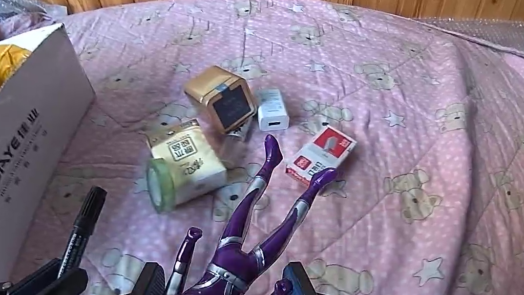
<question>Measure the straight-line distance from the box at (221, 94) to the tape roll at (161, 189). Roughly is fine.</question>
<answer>10 centimeters.</answer>
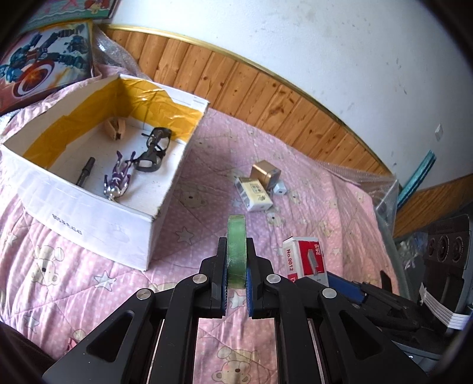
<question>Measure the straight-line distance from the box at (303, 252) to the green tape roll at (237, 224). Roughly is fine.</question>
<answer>7 centimeters.</answer>
